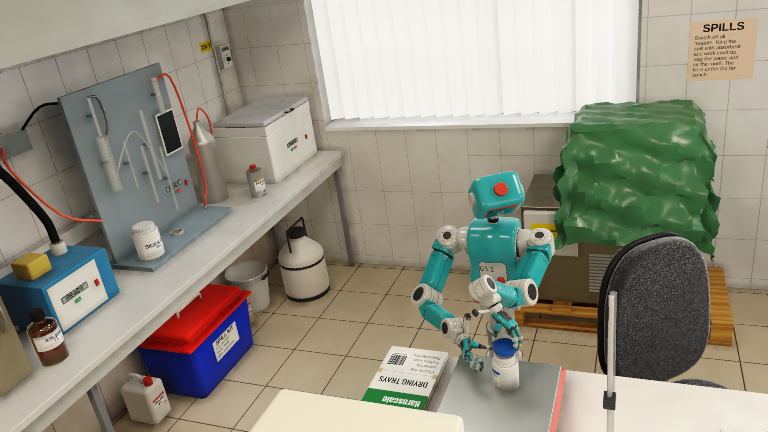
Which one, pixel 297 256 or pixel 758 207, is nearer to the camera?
pixel 758 207

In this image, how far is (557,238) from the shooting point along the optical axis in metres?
3.317

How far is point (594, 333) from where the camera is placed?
3.499 meters

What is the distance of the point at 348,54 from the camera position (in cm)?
406.3

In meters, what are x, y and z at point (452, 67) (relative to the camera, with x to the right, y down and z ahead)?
(0.411, -0.891, 3.832)

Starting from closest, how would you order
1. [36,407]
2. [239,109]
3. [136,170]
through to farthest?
[36,407] → [136,170] → [239,109]

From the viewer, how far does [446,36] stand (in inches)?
147.84

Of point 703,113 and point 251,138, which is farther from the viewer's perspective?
point 251,138

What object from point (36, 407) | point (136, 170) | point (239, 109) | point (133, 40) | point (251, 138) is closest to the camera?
point (36, 407)

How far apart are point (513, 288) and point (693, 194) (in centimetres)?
164.0

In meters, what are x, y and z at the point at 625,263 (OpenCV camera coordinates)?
(0.762, 0.150, 2.014)

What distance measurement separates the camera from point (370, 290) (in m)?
4.234

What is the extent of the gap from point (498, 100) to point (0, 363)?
2864 mm

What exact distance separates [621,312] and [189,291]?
183.1 cm

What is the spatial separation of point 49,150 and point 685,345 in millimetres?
2788

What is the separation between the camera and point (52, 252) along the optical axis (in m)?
2.703

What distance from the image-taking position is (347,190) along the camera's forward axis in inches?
172.14

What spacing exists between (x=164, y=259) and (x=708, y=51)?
9.467 ft

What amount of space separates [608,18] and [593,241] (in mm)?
1215

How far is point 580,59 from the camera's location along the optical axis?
3557mm

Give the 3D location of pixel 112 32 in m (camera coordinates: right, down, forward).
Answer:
(-0.929, -0.628, 2.185)

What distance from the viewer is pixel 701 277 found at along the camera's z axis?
2.106 metres

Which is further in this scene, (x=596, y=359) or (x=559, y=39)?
(x=559, y=39)
